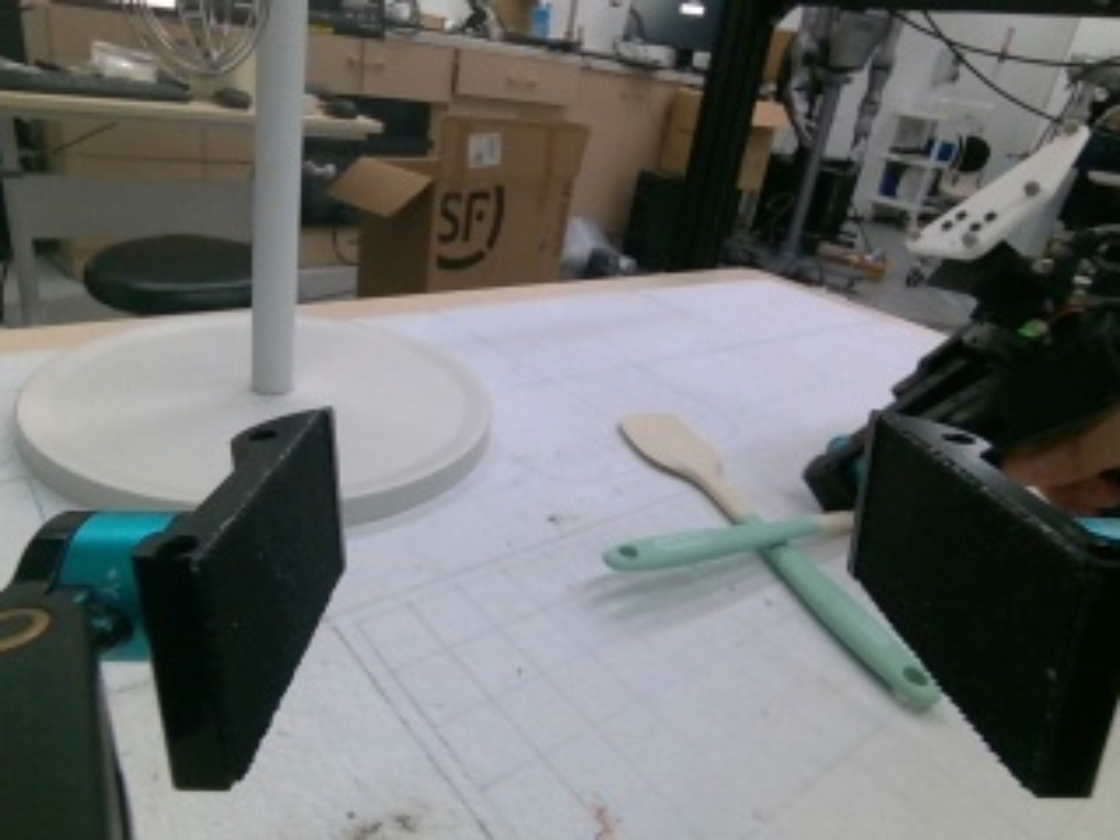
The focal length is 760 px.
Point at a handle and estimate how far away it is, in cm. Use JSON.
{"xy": [876, 649], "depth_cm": 25.5}
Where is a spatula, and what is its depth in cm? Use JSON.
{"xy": [666, 442], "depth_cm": 38.6}
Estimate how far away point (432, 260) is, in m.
1.835
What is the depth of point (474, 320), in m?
0.521
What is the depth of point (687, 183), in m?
1.543
